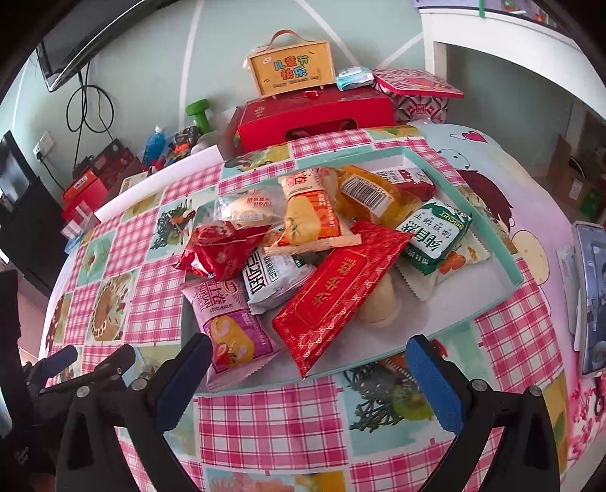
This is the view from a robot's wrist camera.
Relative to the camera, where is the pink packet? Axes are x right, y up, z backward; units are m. -0.046, -0.058, -0.157
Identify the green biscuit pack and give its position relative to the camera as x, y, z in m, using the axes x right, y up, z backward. 0.102, 0.031, -0.159
